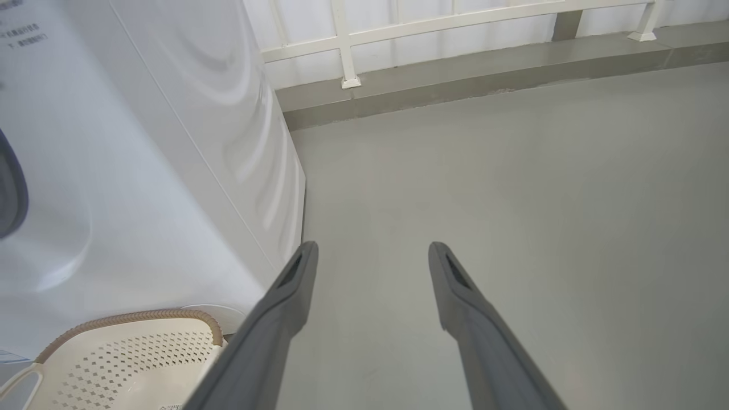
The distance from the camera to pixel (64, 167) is 22.8cm.
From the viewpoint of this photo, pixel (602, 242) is 47.9cm away.
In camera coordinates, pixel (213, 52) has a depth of 33.6cm.
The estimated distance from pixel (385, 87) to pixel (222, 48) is 64.9cm.
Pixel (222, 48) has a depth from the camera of 36.4cm.
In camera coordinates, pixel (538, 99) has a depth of 83.7cm.
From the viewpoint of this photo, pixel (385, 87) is 92.8cm away.
